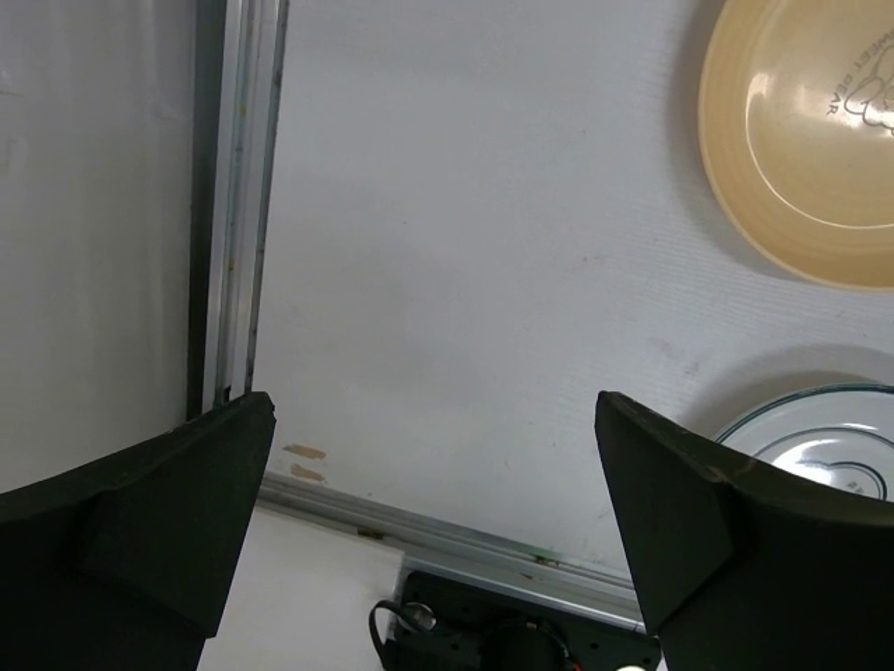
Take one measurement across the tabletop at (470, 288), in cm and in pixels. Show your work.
Actual span ≈ 34.9 cm
Edge pixels: (263, 288), (834, 288)
Span in pixels = 834 - 263 = 571 px
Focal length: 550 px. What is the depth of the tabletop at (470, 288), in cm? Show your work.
Depth = focal length · actual span / span in pixels = 550 · 34.9 / 571 = 33.6 cm
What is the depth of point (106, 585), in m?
0.080
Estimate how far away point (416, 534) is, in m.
0.410
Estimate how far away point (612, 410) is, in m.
0.136
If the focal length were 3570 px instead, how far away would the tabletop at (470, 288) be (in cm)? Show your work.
Depth = focal length · actual span / span in pixels = 3570 · 34.9 / 571 = 218.2 cm
